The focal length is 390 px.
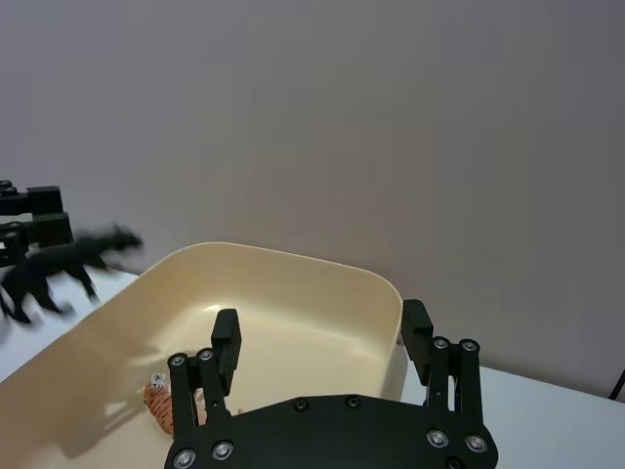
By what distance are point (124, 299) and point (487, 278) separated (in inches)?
12.92

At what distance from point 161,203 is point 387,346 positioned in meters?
0.28

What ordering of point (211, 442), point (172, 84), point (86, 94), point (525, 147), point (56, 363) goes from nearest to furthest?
point (211, 442) < point (525, 147) < point (56, 363) < point (172, 84) < point (86, 94)

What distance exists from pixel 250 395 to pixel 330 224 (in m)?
0.17

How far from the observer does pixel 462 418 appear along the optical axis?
106 mm

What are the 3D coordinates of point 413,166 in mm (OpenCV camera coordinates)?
(79, -54, 305)

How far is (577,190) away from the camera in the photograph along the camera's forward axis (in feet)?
0.89

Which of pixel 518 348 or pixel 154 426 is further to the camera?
pixel 518 348

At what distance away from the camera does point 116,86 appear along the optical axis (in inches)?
14.60

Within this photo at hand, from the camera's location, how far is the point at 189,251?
405 mm

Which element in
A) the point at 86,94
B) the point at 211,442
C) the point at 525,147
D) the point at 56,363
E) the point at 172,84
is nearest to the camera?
the point at 211,442

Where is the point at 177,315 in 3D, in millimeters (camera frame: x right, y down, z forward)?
(-149, 87, 414)

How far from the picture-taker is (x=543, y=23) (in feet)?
0.76

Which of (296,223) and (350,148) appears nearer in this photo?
(350,148)

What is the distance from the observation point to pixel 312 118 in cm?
31.6

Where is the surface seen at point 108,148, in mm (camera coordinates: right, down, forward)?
(-223, -94, 414)

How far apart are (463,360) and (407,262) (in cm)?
21.2

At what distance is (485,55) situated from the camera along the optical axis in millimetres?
253

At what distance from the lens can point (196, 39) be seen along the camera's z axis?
319mm

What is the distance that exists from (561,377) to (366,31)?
0.34 metres

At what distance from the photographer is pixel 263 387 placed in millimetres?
351

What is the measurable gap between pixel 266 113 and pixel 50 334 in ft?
1.11

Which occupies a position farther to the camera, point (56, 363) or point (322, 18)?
point (56, 363)
